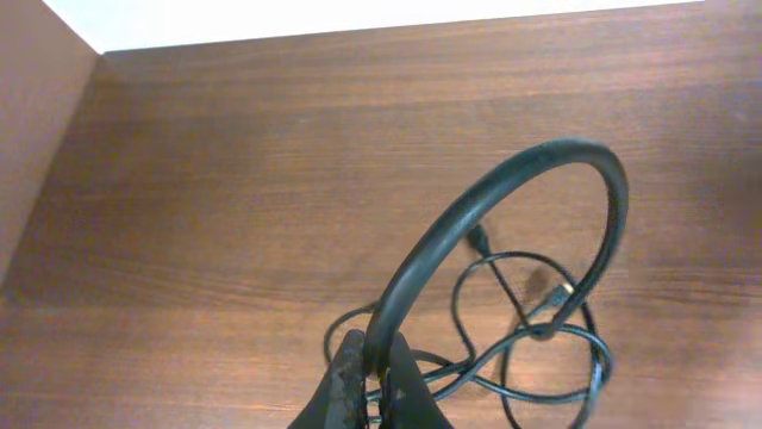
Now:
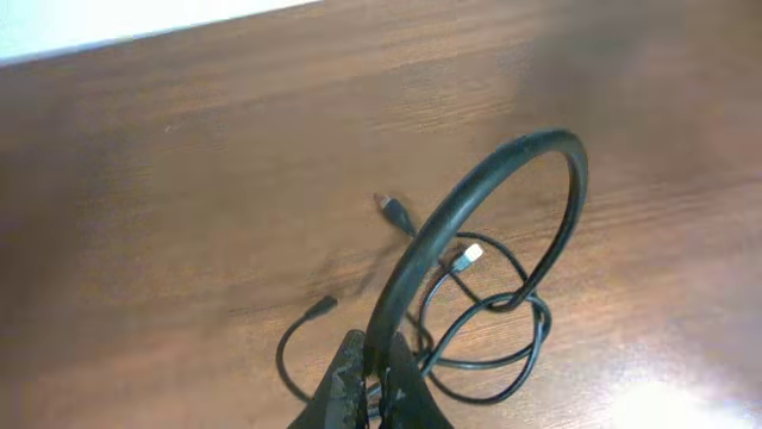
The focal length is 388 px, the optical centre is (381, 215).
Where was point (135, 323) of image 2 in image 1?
[246, 288]
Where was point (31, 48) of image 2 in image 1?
[208, 35]
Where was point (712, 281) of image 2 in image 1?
out of view
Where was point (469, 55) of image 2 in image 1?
[608, 94]
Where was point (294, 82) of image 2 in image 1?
[424, 95]
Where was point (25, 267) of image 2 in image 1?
[170, 218]
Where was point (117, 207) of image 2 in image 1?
[249, 182]
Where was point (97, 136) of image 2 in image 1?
[243, 117]
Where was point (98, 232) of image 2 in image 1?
[230, 201]
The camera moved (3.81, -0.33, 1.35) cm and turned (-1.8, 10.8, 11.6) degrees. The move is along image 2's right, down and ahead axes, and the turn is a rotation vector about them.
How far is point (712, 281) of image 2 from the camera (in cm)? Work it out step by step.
Match in image 1: out of view, so can't triangulate
Depth by eye ≈ 39.7 cm
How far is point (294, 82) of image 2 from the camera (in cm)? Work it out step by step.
Match in image 1: (424, 95)
Lens distortion: small
Without the rotation = (424, 95) rotated by (1.8, -10.8, -11.6) degrees = (325, 82)
Shift in x = 325 - 294 = 31 px
Pixels from centre = 325 - 381 = -56 px
Depth = (focal length × move right - pixels from centre × move ahead) / shift = (388 × 3.81 - (-56) × 1.35) / 31 = (1478.28 - (-75.6)) / 31 = 1553.88 / 31 = 50.1 cm
